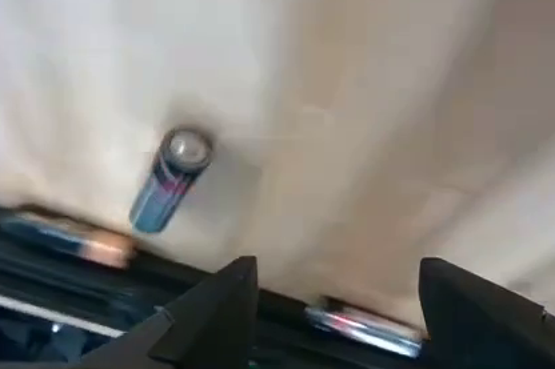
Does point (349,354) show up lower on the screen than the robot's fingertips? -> Yes.
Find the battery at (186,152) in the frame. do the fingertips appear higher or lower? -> The fingertips are lower in the frame.
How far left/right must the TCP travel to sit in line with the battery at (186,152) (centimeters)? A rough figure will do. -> Roughly 5 centimeters left for the battery at (186,152).
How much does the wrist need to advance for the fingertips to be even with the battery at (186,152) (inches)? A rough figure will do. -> It's 1 inch.
